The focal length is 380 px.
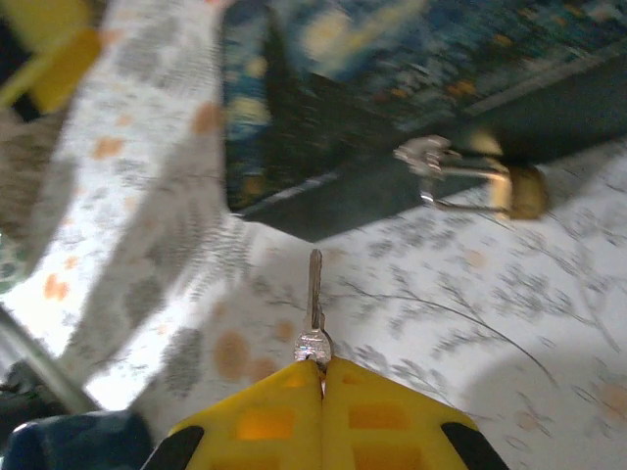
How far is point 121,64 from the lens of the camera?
1.840 ft

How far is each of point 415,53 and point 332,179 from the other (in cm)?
7.2

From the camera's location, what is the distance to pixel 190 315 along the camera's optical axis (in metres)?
0.352

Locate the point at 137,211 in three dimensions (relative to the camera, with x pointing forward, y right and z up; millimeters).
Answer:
(443, -208, 28)

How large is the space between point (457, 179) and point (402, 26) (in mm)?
88

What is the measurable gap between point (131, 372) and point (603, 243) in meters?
0.403

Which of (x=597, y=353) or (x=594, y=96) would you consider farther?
(x=597, y=353)

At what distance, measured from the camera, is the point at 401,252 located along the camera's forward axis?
0.255m

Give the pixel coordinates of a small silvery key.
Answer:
(315, 289)

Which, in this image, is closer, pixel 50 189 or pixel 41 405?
pixel 41 405

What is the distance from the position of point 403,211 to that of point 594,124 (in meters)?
0.114

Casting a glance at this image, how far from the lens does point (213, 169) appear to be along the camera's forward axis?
15.12 inches

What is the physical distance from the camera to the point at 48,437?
284 millimetres

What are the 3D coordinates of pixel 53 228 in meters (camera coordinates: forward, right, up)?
(0.557, -0.387, 0.009)

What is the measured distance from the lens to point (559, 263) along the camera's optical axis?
204 mm

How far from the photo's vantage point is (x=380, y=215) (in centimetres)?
26.2

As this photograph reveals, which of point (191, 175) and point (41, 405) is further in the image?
point (41, 405)

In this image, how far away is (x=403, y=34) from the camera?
0.622 ft
